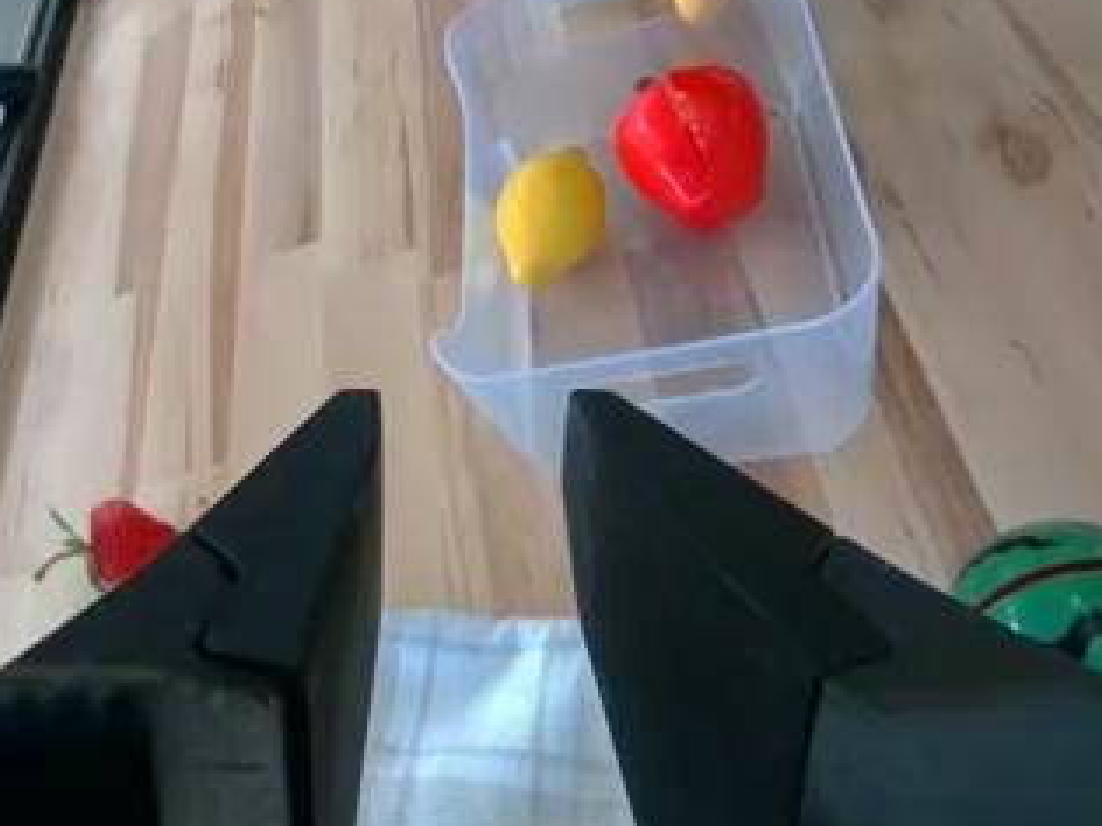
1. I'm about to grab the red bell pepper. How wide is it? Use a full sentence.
Side to side, the width of the red bell pepper is about 6.3 centimetres.
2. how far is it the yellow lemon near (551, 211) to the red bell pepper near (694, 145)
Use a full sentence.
The estimated distance from the red bell pepper near (694, 145) to the yellow lemon near (551, 211) is 6.4 centimetres.
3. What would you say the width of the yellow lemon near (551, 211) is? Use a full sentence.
The breadth of the yellow lemon near (551, 211) is about 5.0 centimetres.
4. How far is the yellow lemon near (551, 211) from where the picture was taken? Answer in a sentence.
The distance between the camera and the yellow lemon near (551, 211) comes out to 46.9 centimetres.
